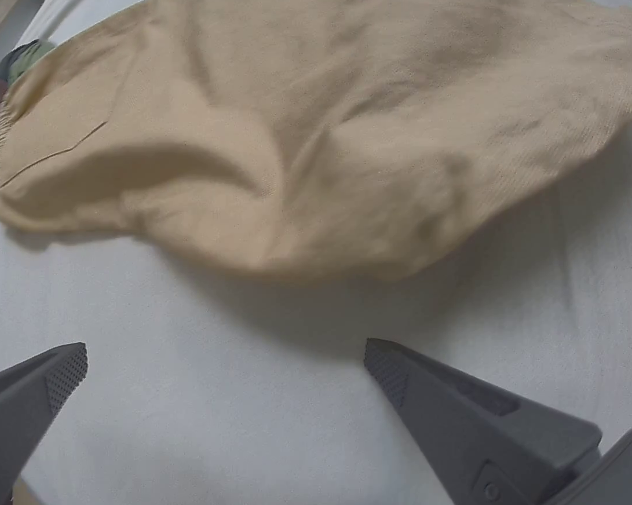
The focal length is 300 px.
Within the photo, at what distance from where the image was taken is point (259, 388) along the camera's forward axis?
0.362 feet

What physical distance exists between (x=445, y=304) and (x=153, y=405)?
5.03 inches

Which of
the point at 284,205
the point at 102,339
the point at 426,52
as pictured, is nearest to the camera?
the point at 426,52

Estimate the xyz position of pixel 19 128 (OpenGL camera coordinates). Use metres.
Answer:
(-0.248, 0.099, -0.158)

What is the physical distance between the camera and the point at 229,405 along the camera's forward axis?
11.2 cm

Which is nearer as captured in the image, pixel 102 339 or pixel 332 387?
pixel 332 387

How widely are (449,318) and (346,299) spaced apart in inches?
1.35

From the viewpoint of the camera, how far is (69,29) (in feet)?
0.96

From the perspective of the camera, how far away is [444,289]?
99 millimetres

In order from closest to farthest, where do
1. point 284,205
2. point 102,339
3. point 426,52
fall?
point 426,52
point 284,205
point 102,339

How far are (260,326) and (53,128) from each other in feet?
0.64

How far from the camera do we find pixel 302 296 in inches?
4.44

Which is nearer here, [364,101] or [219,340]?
[364,101]

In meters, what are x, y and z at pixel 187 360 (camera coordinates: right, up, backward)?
(-0.053, -0.049, -0.121)

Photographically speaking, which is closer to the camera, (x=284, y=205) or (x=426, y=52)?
(x=426, y=52)

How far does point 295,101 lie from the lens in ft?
0.42

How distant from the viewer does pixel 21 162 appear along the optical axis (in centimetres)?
14.3

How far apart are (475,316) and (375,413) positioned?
43 millimetres

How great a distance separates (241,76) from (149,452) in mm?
200

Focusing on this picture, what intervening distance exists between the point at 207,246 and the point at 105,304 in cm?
8.6

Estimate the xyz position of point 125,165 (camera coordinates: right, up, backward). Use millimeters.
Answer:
(-98, 44, -130)

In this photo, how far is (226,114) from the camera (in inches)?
5.58

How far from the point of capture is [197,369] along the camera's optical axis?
0.390 ft
